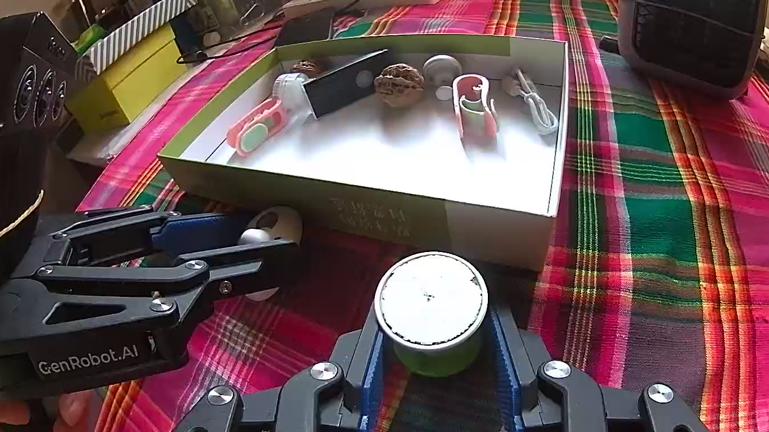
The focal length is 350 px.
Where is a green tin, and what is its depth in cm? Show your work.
Location: (431, 318)
Edge pixels: (381, 331), (488, 297)
Apparent size = sqrt((488 - 381)**2 + (331 - 297)**2) = 112 px
Actual size ~ 3.4 cm
Distance from the camera = focal length * actual size / apparent size = 350 * 3.4 / 112 = 10.6 cm
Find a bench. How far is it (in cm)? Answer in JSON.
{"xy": [722, 233], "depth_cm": 13.1}
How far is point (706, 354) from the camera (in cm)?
9.9
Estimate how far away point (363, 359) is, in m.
0.085
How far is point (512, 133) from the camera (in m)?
0.191
